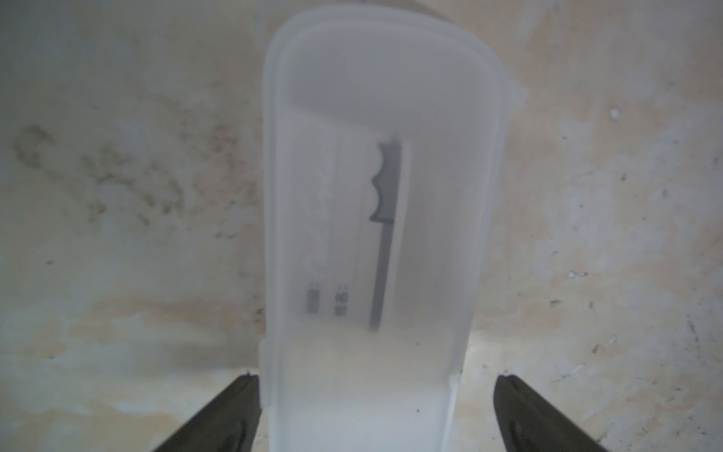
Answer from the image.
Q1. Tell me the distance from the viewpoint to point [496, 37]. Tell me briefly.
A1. That's 83 millimeters.

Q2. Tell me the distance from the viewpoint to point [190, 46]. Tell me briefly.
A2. That's 73 millimeters.

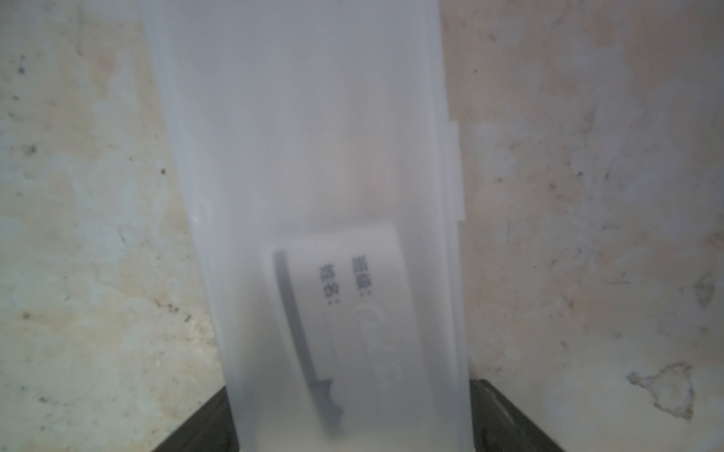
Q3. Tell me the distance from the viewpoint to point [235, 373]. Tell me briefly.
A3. That's 90 millimeters.

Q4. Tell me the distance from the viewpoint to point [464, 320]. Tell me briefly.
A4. That's 88 millimeters.

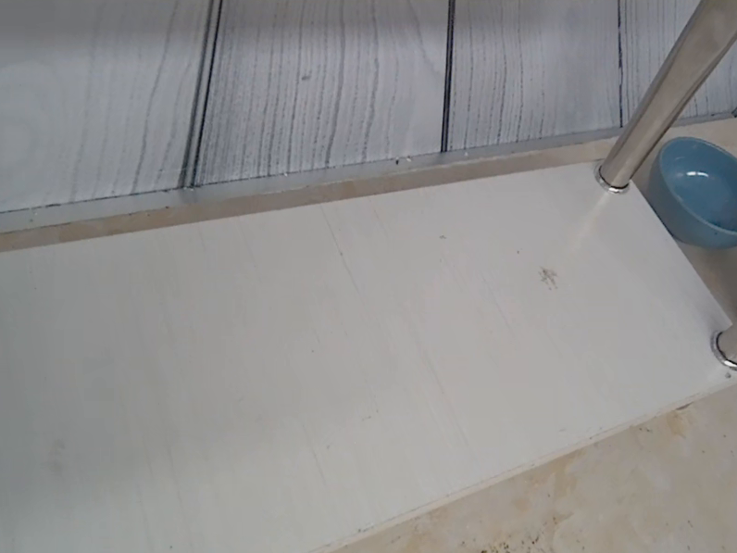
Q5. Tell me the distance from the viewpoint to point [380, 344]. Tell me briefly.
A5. That's 360 millimeters.

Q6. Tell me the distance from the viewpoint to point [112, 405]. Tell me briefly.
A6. That's 307 millimeters.

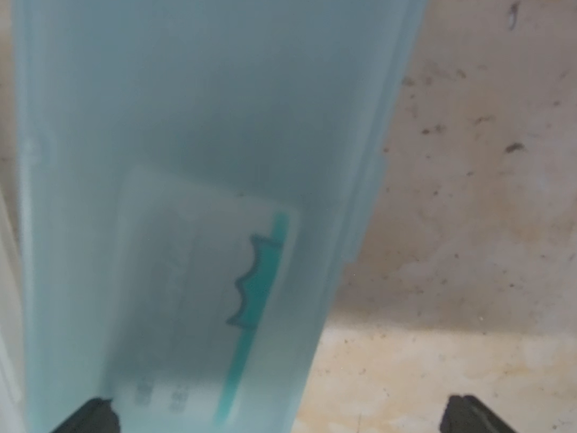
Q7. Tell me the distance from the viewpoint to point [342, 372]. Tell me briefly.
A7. That's 122 millimeters.

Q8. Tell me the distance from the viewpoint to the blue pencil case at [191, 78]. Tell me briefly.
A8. That's 81 millimeters.

